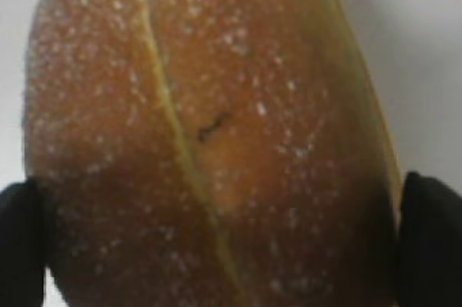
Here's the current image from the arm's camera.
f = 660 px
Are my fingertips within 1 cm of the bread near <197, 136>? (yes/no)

no

